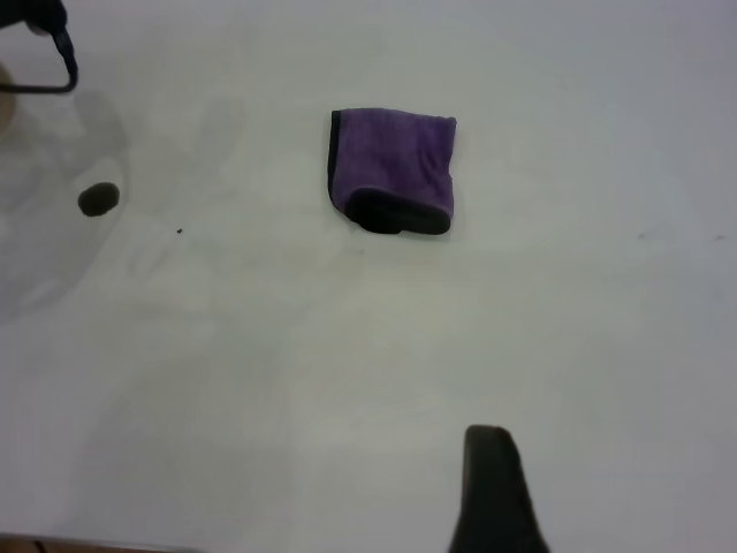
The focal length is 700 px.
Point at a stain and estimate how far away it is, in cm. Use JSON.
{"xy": [100, 196], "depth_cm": 59.8}
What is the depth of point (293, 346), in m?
0.52
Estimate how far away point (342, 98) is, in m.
0.65
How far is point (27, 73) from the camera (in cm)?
67.9
